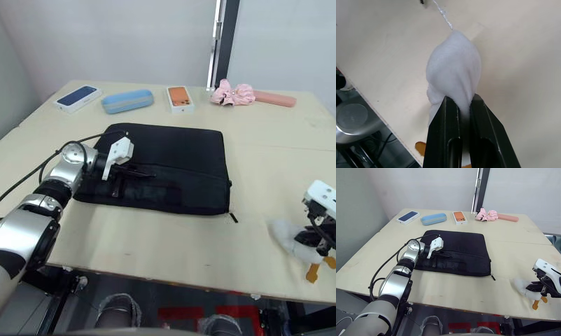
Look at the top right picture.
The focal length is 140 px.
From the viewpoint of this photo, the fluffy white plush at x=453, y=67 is 8 centimeters away.
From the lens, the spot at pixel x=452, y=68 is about 8 centimeters away.
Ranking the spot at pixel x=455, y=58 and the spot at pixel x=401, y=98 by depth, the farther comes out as the spot at pixel x=401, y=98.
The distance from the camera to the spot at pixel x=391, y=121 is 18 centimeters.
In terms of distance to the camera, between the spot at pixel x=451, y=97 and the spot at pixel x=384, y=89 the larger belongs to the spot at pixel x=384, y=89.
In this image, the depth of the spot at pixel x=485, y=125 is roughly 6 centimeters.
